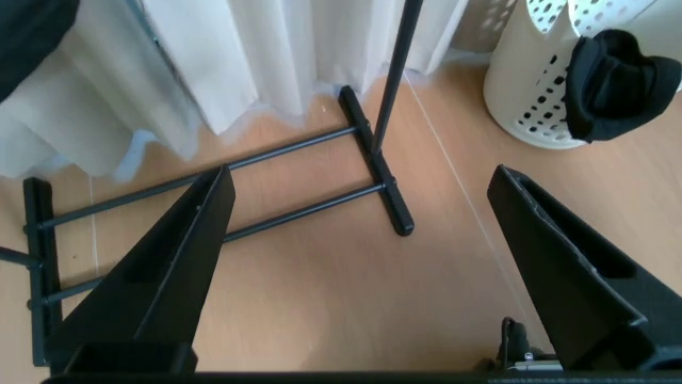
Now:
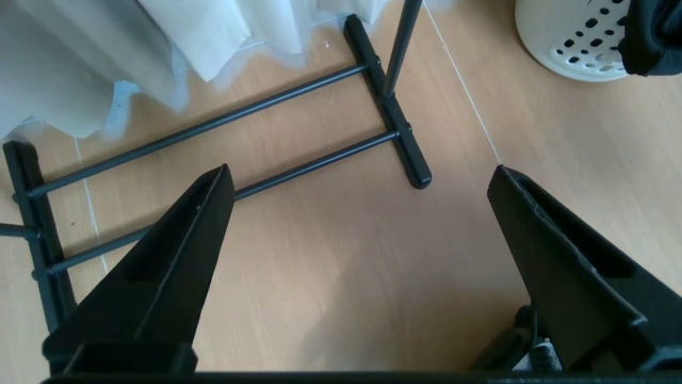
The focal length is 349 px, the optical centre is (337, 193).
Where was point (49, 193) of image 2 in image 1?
[57, 226]
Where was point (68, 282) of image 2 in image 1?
[60, 314]
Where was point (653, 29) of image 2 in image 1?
[585, 104]
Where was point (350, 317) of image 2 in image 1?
[335, 357]
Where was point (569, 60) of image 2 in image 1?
[529, 129]
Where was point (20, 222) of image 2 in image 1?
[26, 251]
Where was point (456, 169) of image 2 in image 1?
[436, 219]
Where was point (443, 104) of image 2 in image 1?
[424, 162]
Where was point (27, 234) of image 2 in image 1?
[30, 263]
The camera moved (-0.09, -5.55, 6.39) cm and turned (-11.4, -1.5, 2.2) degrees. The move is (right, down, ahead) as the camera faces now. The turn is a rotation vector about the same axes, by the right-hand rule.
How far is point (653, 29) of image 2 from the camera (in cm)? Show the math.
Same point in image 1: (585, 104)
Lens distortion: small
Corrected for the turn = (585, 104) rotated by (11.4, 1.5, -2.2) degrees = (614, 11)
Parallax in x = 614 - 653 = -39 px
Pixels from centre = 614 - 337 = 277 px
Depth = (focal length * move right - pixels from centre * move ahead) / parallax = (349 * (-0.09) - 277 * 6.39) / (-39) = (-31.41 - 1770.03) / (-39) = -1801.44 / (-39) = 46.2 cm
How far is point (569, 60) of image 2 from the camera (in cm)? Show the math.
Same point in image 1: (529, 129)
Lens distortion: small
Corrected for the turn = (529, 129) rotated by (11.4, 1.5, -2.2) degrees = (549, 43)
Parallax in x = 549 - 569 = -20 px
Pixels from centre = 549 - 337 = 212 px
Depth = (focal length * move right - pixels from centre * move ahead) / parallax = (349 * (-0.09) - 212 * 6.39) / (-20) = (-31.41 - 1354.68) / (-20) = -1386.09 / (-20) = 69.3 cm
